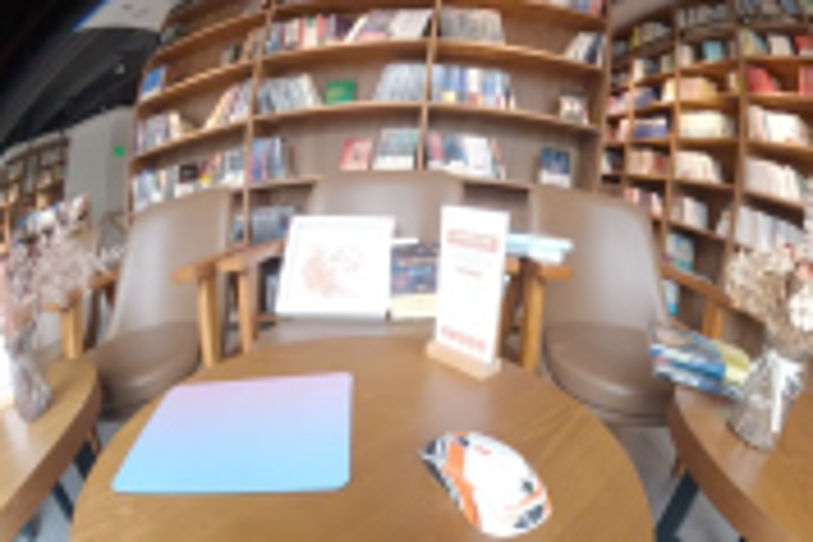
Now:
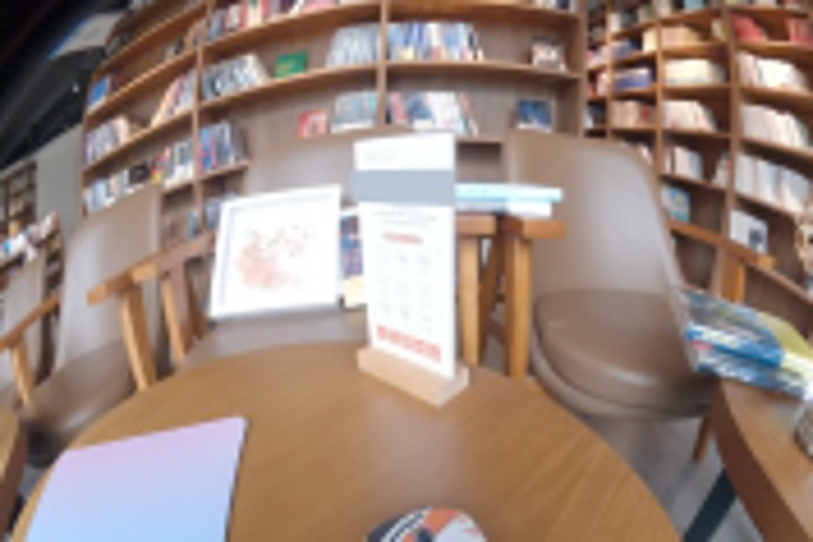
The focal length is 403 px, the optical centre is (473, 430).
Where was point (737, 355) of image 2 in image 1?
[689, 368]
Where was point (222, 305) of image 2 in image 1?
[286, 304]
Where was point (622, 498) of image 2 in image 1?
[592, 434]
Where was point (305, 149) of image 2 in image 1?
[365, 181]
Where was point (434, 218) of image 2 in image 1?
[490, 263]
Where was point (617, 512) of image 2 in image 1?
[588, 440]
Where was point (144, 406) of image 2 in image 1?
[254, 362]
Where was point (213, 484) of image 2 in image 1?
[333, 407]
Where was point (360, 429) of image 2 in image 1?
[431, 387]
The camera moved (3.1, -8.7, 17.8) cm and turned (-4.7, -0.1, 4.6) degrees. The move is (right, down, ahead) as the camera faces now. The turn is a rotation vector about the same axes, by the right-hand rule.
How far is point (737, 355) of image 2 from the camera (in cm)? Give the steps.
In image 1: (689, 368)
Lens distortion: too large to triangulate
Depth ≈ 38.2 cm
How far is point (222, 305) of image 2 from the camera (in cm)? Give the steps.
In image 1: (286, 304)
Lens distortion: too large to triangulate
Depth ≈ 69.6 cm
